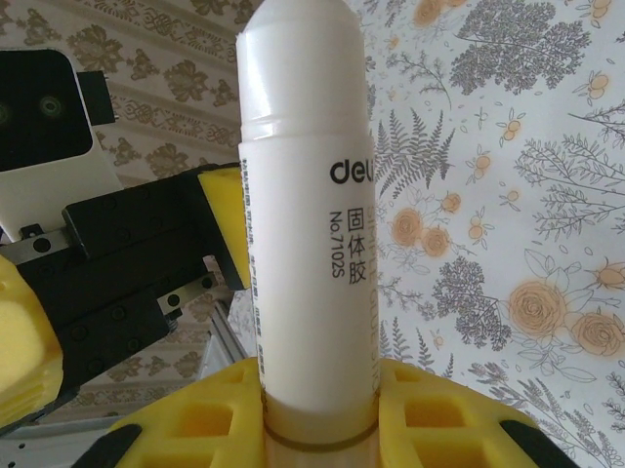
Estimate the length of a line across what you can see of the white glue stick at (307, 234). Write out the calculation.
Physical span ≈ 2.3 cm
Edges: (248, 236), (375, 232)
Apparent span = √((375 − 248)² + (236 − 232)²) = 127 px
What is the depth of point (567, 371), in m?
0.255
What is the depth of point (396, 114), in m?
0.428
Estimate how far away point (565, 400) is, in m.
0.254
